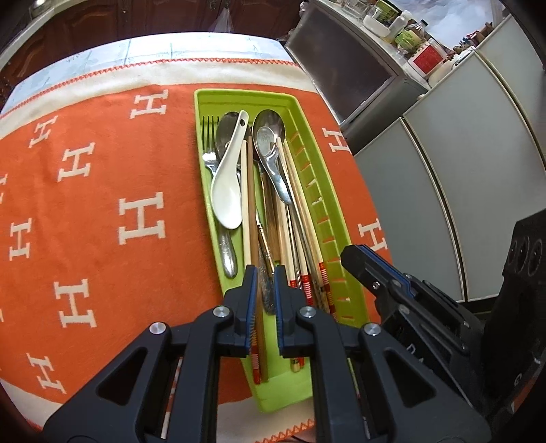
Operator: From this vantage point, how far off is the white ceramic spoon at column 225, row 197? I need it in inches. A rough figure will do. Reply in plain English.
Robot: Roughly 7 inches from the viewpoint.
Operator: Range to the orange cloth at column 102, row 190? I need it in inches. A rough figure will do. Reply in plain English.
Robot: The depth is 6 inches.
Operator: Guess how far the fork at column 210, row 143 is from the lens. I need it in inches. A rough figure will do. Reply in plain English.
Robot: Close to 8 inches.
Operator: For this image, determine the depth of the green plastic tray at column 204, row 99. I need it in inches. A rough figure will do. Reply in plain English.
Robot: Its depth is about 7 inches.
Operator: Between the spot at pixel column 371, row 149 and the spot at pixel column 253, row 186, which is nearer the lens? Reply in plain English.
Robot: The spot at pixel column 253, row 186, I think.
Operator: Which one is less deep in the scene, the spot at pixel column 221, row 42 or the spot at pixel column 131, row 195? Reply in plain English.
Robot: The closer one is the spot at pixel column 131, row 195.
